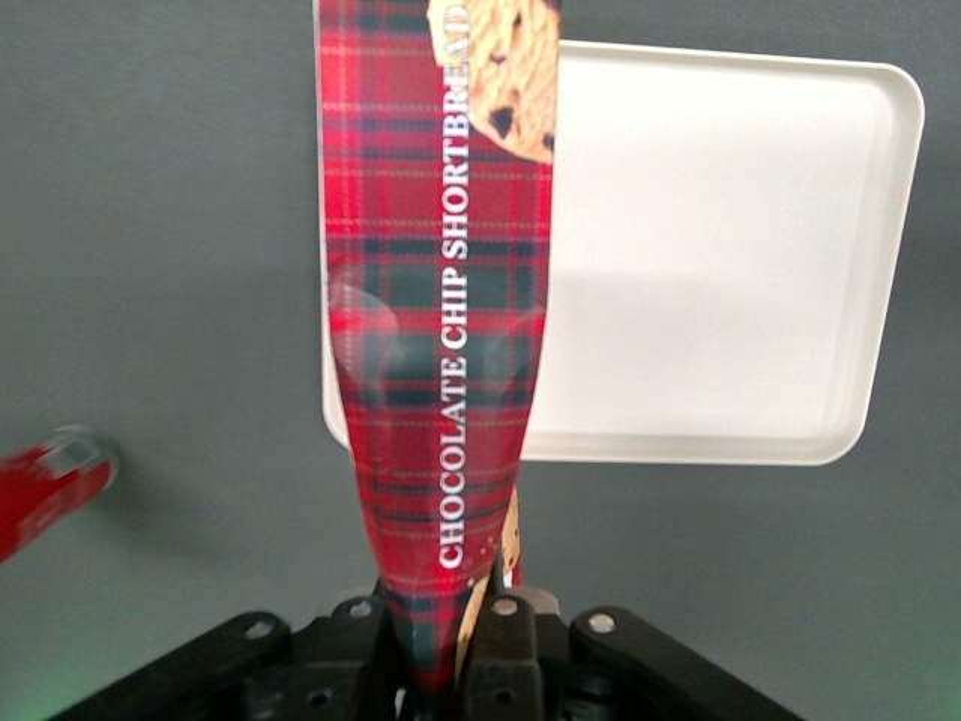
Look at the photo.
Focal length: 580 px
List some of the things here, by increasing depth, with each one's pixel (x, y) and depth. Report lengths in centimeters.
red bottle: [41, 484]; 33.6 cm
white plastic tray: [727, 227]; 39.5 cm

